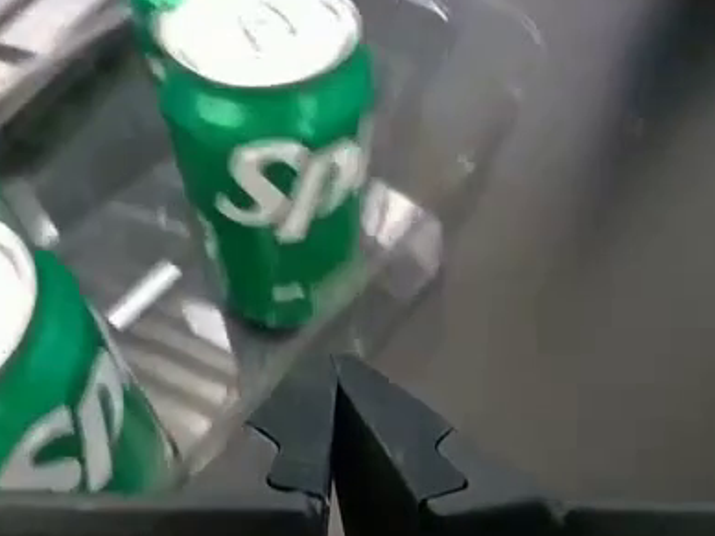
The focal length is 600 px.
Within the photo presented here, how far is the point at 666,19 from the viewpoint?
390 millimetres

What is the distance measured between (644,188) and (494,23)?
14.6 centimetres

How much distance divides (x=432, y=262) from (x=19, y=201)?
8.33 inches

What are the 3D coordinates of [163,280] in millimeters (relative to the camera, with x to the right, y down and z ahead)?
(-90, 6, 267)

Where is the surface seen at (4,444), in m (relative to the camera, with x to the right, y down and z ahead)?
(-0.075, 0.038, 0.118)

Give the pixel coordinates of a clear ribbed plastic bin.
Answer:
(421, 244)

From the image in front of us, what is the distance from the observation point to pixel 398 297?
267 millimetres

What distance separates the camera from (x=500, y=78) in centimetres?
35.4

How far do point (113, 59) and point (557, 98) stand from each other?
26.5cm

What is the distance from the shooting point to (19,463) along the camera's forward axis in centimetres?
12.1

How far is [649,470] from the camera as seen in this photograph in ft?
0.755

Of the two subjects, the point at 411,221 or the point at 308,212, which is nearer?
the point at 308,212

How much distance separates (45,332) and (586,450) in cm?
19.5

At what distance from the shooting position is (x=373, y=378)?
0.092 m

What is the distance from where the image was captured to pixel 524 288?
273 millimetres

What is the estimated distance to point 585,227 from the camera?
294 mm

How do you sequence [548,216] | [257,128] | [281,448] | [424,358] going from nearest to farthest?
1. [281,448]
2. [257,128]
3. [424,358]
4. [548,216]

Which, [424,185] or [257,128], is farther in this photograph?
[424,185]
